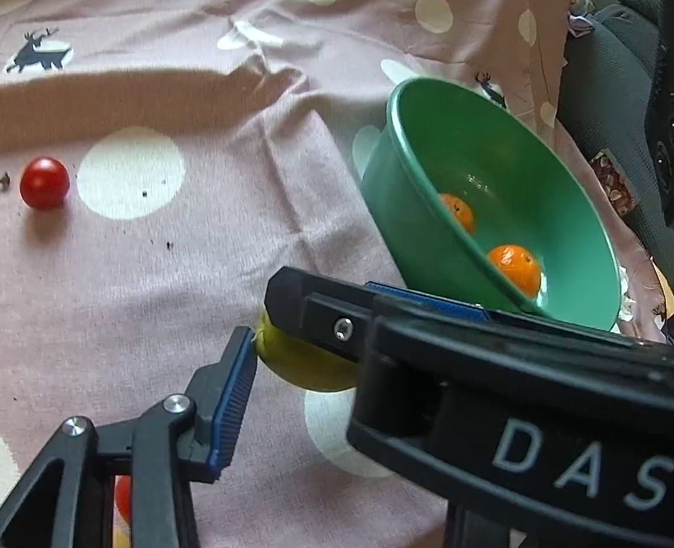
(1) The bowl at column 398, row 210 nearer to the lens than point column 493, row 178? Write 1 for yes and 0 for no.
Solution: 1
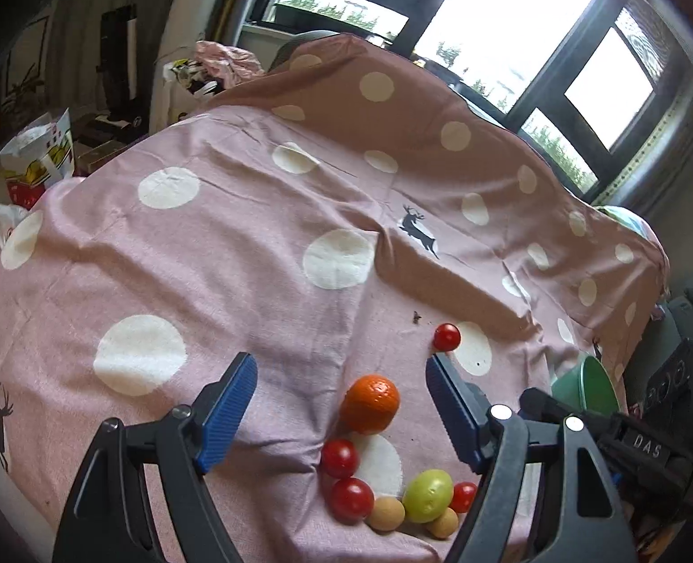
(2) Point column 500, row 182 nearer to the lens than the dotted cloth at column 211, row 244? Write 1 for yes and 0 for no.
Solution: 0
